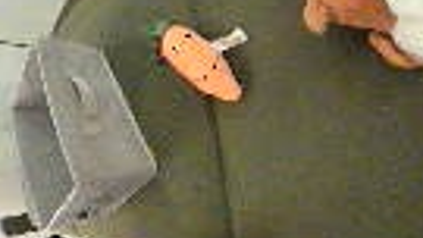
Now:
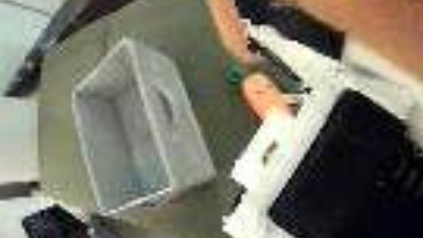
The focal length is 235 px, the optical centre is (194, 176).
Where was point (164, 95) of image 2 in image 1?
[78, 85]
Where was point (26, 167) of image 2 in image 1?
[17, 200]
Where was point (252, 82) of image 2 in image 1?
[165, 38]
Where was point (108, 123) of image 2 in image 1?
[51, 135]
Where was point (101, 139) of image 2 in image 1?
[42, 152]
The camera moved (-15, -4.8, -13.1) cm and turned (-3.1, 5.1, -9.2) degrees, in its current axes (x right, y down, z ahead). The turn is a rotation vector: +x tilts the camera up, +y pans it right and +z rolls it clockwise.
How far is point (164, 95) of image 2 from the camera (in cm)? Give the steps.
Match in image 1: (78, 85)
Lens distortion: too large to triangulate
Depth by eye ≈ 49.0 cm
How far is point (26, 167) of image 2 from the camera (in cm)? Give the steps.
Match in image 1: (17, 200)
Lens distortion: too large to triangulate
Depth by eye ≈ 128.6 cm
